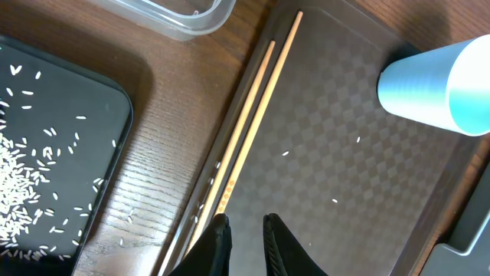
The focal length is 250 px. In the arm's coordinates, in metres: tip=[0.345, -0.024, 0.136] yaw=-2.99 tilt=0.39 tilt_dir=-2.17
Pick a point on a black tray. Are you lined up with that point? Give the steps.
Black tray: pixel (390, 175)
Where the gripper would land: (203, 147)
Error right in the image ≈ 0.217 m
Error up in the image ≈ -0.043 m
Image right, in the arm's axes = (cos(yaw), sin(yaw)) = (cos(-2.99), sin(-2.99)) = (-0.989, -0.151)
Image up, in the arm's axes = (-sin(yaw), cos(yaw)) = (0.151, -0.989)
Move = error right · image right + error up · image up = 0.217 · (-0.989, -0.151) + (-0.043) · (0.151, -0.989) = (-0.221, 0.010) m
Target = tip + move = (0.345, -0.024) + (-0.221, 0.010) = (0.124, -0.014) m
Distance to move = √((-0.221)² + 0.010²) = 0.221 m
Lined up (within 0.02 m)? 0.221 ≥ 0.02, so no
